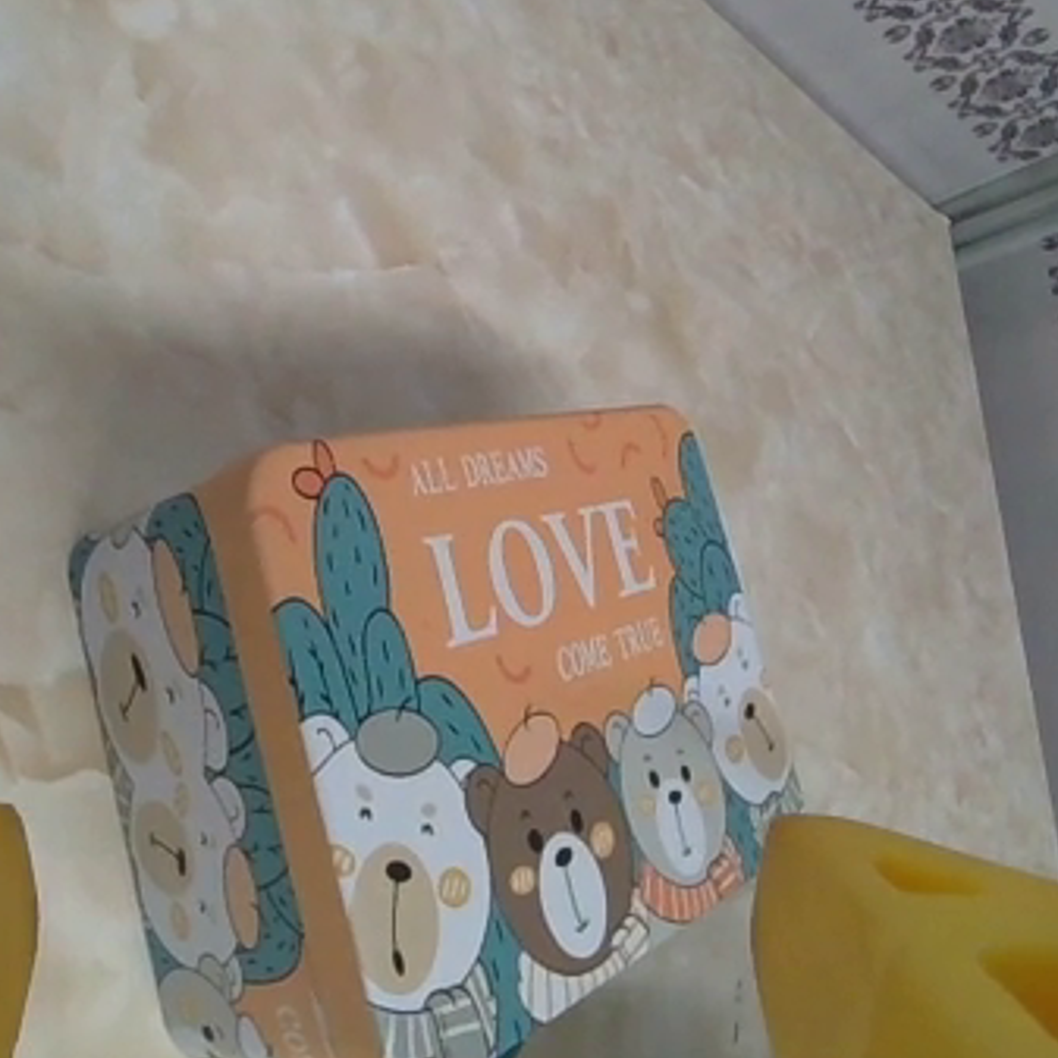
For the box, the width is 126 mm.
